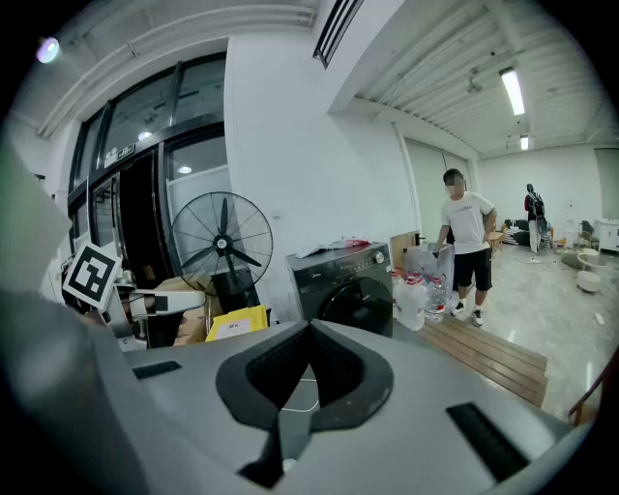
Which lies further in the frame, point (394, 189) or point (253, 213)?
point (394, 189)

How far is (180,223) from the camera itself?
0.818 m

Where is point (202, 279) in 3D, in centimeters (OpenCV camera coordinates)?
(-93.4, 27.3, 110.5)

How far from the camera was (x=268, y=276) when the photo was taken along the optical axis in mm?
1301

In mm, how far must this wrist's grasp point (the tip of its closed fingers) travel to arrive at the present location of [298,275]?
572

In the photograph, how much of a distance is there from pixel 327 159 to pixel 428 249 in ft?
5.677

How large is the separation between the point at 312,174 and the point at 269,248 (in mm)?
858

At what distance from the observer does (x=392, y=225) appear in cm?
169.2

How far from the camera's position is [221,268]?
3.400 ft

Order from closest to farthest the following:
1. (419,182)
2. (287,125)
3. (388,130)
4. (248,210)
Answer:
(248,210) → (287,125) → (388,130) → (419,182)

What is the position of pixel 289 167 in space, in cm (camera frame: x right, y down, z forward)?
(-18.7, -78.1, 129.6)

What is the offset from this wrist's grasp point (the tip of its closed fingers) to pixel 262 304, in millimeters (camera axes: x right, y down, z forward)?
(-432, 470, 1192)

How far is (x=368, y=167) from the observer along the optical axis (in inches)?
60.74

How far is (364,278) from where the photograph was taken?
0.749m

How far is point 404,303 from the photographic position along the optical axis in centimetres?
113.3

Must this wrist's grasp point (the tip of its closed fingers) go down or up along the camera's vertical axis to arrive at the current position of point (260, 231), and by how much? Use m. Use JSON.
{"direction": "up", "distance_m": 0.187}

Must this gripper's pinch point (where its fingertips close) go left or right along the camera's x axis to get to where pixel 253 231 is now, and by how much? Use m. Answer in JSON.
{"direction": "left", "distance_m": 0.422}

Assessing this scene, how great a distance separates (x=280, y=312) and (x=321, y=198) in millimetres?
1171

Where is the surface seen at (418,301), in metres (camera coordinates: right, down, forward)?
(0.941, 0.452, 1.051)

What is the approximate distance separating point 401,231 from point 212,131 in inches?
103.36

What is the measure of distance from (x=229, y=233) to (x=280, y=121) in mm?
1249

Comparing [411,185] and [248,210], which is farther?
[411,185]

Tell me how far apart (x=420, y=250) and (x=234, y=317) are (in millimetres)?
1978

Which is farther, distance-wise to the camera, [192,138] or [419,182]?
[419,182]

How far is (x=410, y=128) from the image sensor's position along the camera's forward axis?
1.742 metres

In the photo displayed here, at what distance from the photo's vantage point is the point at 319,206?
1.418m

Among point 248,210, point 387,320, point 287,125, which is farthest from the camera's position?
point 287,125
